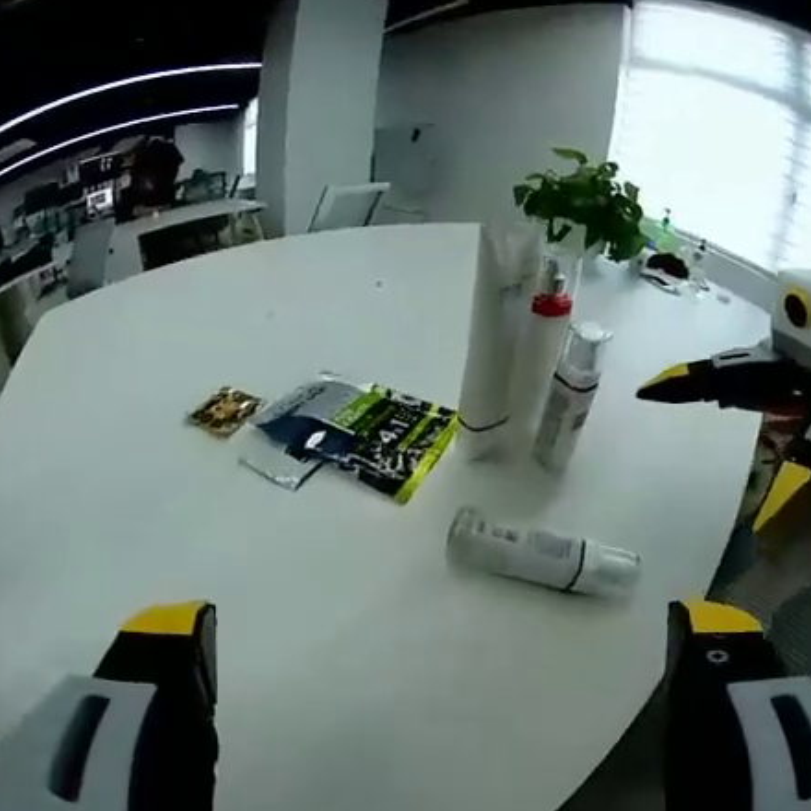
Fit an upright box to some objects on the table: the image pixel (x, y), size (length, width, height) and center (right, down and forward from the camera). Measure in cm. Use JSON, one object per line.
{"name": "white cylindrical bottle", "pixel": [561, 563], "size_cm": [12.5, 2.5, 3.0], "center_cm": [8.5, 9.8, 21.5]}

